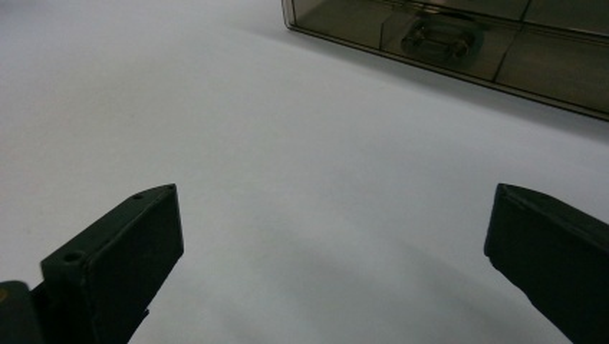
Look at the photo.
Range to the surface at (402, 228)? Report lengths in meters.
0.130 m
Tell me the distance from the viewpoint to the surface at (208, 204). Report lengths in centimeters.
14.9 cm
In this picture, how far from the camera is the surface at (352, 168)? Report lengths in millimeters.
153 mm
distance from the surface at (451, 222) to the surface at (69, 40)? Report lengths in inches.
13.3 in
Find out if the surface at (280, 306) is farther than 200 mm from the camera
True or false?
false
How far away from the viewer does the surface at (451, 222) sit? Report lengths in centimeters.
12.9 cm
